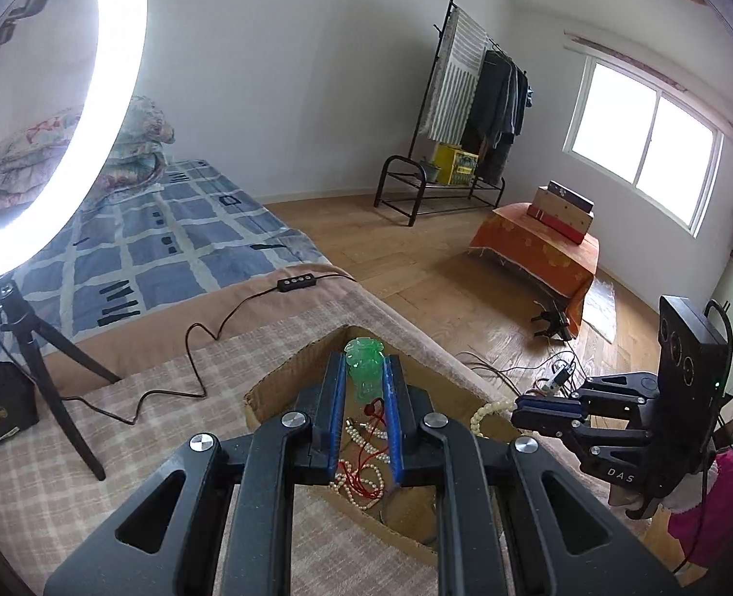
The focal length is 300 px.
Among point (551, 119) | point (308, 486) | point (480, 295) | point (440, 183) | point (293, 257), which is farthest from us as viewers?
point (551, 119)

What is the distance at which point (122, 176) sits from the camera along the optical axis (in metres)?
0.608

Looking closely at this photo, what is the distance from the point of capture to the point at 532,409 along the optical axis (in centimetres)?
17.1

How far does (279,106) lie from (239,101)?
23.5 centimetres

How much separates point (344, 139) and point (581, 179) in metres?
2.428

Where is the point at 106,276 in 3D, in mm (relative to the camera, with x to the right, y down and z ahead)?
(-496, -35, 408)

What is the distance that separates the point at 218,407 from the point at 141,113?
0.811 metres

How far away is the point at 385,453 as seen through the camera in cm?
28.4

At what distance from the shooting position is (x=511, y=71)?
1.485 m

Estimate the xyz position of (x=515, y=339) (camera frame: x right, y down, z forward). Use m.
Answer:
(0.590, 0.167, 1.077)

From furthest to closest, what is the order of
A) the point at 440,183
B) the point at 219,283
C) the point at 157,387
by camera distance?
the point at 440,183
the point at 219,283
the point at 157,387

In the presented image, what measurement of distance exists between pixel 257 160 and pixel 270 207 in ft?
0.925

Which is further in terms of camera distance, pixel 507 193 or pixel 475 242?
pixel 507 193

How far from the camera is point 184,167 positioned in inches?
39.16

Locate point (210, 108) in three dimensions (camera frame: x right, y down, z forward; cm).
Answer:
(-72.3, -87.0, 103.5)

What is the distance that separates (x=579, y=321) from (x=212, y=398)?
162.9 cm

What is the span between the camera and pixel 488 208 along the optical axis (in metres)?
2.687

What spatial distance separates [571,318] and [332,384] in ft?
5.026

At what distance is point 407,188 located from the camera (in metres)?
2.228

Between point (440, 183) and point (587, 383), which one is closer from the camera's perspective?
point (587, 383)

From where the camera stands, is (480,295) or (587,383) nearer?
(587,383)

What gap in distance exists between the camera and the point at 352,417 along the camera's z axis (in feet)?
1.014

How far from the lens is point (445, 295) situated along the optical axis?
1219mm
